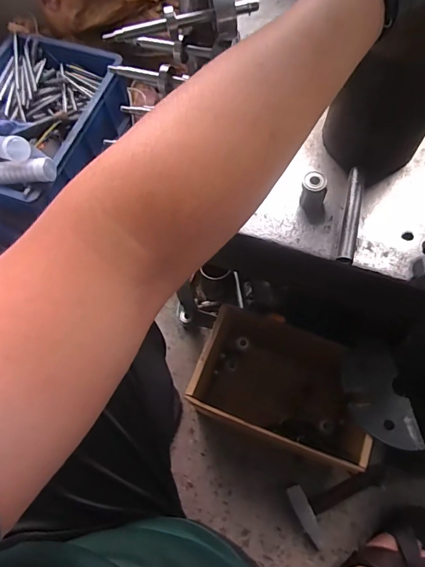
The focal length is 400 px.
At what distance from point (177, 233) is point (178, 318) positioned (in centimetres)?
75.9

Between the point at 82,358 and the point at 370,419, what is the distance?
1.951ft

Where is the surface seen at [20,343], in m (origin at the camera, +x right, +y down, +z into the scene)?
(-0.088, 0.027, 0.183)

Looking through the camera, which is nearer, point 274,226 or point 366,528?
point 274,226

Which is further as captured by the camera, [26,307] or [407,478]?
[407,478]

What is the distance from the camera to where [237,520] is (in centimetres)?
79.9

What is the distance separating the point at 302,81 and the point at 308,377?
2.235 ft

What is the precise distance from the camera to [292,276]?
89.1cm

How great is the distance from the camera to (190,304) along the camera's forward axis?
36.57 inches

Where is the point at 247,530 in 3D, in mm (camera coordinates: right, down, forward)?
(69, 484, 790)

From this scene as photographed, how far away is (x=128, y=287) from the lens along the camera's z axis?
21.4 centimetres

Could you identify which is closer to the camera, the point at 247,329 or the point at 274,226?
the point at 274,226

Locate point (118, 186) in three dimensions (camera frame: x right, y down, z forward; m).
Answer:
(-0.047, -0.049, 0.204)

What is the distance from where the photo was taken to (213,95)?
0.741 ft

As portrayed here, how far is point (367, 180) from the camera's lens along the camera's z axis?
0.529 metres

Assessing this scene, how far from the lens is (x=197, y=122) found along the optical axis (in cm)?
21.6

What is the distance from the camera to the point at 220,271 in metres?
0.949

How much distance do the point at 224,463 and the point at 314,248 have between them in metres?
0.544

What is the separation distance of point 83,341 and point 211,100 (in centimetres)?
14.7

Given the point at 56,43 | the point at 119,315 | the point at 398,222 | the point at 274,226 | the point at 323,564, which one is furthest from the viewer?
the point at 56,43

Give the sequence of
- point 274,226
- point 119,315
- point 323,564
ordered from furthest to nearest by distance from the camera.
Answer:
point 323,564 > point 274,226 > point 119,315

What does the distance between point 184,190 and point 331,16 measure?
0.154 metres

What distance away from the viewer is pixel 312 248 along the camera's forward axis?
1.698ft
